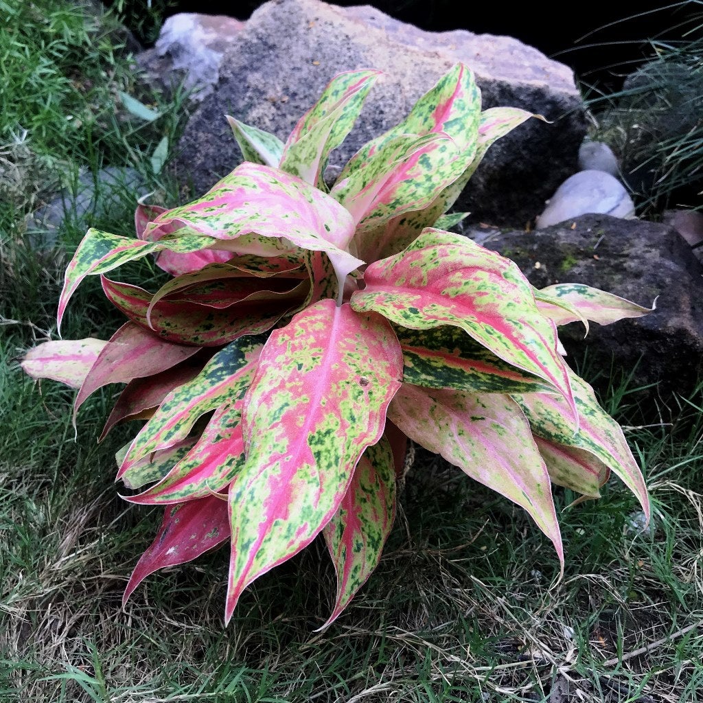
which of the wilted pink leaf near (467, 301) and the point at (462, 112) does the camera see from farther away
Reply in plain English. Between the wilted pink leaf near (467, 301) and the point at (462, 112), the object deeper in the scene is the point at (462, 112).
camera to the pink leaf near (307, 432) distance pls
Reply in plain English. The camera sees the pink leaf near (307, 432) at a depth of 623 millimeters.
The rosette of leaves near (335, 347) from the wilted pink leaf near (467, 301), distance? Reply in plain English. The estimated distance from the wilted pink leaf near (467, 301) to the rosette of leaves near (335, 347) is 100 millimeters.
